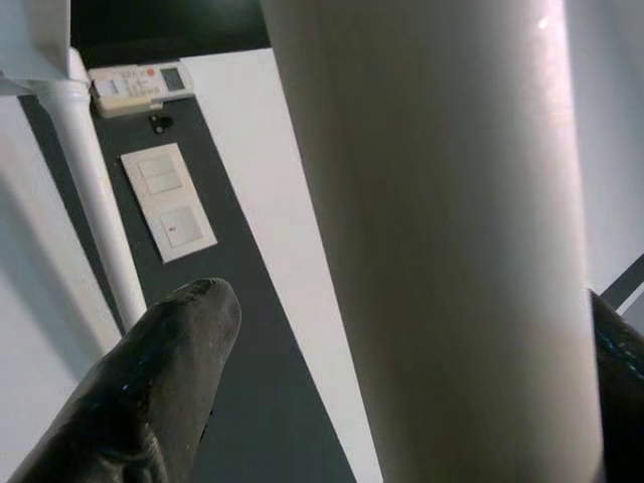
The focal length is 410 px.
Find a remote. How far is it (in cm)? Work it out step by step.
Location: (136, 85)
Endpoints: (139, 66), (145, 111)
Size in pixels = √((145 − 139)² + (111 − 66)²) = 45 px
Actual size ≈ 6.5 cm
Depth = focal length × actual size ÷ size in pixels = 410 × 6.5 ÷ 45 = 59.2 cm
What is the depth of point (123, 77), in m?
0.55
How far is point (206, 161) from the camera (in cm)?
58.8
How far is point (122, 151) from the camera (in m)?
0.54
